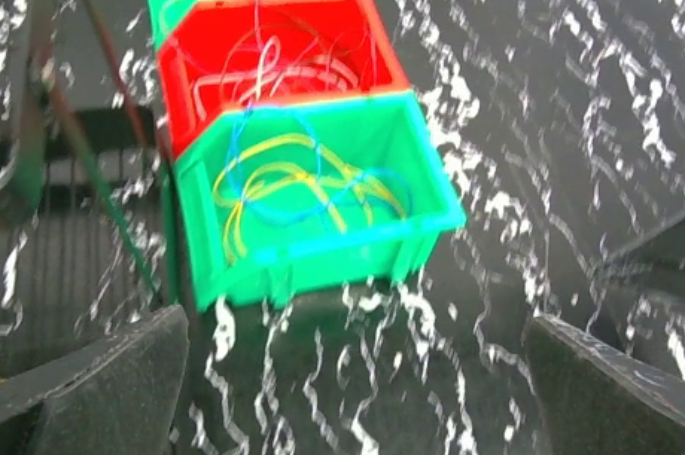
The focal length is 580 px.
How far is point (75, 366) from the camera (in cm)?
9.7
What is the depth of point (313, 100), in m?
0.419
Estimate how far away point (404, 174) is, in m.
0.450
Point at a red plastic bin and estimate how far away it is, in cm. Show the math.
Position in the image: (320, 45)
Opposite edges: (163, 86), (380, 22)
Apparent size = √((380 − 163)² + (86 − 22)²) = 226 px
Actual size ≈ 18.3 cm
Depth = focal length × actual size ÷ apparent size = 580 × 18.3 ÷ 226 = 47.0 cm
